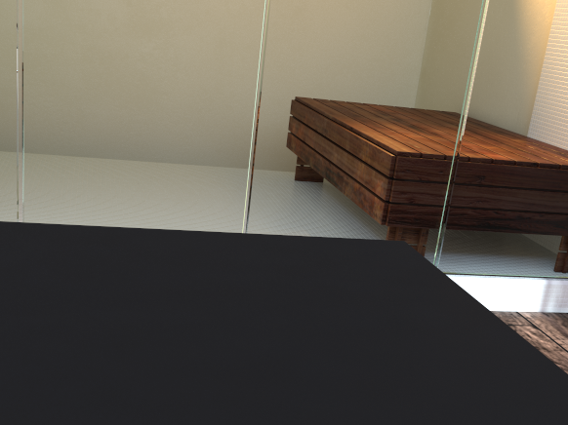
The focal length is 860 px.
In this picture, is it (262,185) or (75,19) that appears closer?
(75,19)

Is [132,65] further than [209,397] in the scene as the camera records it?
Yes

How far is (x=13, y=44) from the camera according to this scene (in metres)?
2.57

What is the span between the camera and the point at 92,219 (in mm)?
2745

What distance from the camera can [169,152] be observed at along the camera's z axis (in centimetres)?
273

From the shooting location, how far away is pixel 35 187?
8.81ft

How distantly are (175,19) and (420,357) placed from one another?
2318 mm

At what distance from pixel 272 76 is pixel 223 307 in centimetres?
229

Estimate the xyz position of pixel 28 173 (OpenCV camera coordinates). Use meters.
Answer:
(-0.75, -0.11, 2.67)

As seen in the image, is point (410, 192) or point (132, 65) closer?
point (132, 65)

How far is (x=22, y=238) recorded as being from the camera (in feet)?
1.96

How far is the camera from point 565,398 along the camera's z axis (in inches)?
16.2

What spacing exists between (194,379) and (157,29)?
92.4 inches

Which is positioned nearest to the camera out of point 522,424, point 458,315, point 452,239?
point 522,424

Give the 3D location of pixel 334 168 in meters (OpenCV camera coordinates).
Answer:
(0.16, -0.14, 2.85)

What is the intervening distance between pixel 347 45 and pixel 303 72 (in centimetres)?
16

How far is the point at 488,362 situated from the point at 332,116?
2.38m

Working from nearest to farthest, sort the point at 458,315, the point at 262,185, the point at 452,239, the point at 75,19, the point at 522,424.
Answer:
the point at 522,424 → the point at 458,315 → the point at 75,19 → the point at 262,185 → the point at 452,239

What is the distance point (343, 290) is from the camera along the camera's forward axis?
549 millimetres

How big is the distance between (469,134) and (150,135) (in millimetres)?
1042

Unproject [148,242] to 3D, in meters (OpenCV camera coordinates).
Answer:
(-0.09, 0.02, 0.62)

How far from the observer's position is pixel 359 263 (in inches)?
24.4

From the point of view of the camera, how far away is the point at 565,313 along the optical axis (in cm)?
315
